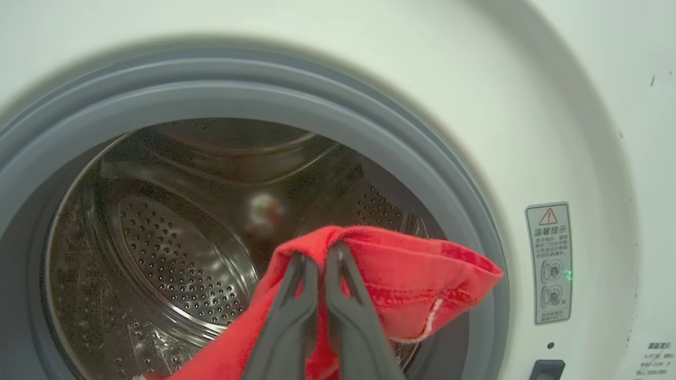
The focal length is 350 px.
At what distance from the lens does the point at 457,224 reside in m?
0.185

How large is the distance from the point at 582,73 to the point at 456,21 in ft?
0.214

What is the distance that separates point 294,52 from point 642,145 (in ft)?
0.589

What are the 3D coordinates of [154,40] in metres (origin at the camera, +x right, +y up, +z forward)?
(-0.076, 0.062, 0.140)

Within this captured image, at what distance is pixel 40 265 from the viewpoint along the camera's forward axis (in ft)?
0.691

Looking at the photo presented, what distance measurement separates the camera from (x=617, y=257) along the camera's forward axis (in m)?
0.198

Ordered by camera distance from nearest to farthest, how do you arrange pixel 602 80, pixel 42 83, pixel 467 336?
pixel 42 83, pixel 602 80, pixel 467 336

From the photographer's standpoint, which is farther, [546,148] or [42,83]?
[546,148]

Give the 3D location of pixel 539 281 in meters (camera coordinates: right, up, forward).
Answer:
(0.117, -0.054, 0.205)

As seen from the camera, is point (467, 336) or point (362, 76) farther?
point (467, 336)

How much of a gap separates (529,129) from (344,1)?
0.363ft

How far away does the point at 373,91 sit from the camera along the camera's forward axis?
0.528 ft

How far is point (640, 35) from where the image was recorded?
0.554 ft

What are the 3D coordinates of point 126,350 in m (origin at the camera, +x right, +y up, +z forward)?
(-0.191, -0.145, 0.296)

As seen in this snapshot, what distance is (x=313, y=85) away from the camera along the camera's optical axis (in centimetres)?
15.2

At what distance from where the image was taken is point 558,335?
21.7 centimetres

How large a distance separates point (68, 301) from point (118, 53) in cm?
21.1

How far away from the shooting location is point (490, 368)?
0.217m

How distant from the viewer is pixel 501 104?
0.174 metres

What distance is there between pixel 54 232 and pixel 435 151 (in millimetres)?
246

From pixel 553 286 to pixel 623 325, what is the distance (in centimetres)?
4.7

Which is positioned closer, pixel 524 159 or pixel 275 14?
pixel 275 14

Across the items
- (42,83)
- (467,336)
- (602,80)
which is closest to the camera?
(42,83)
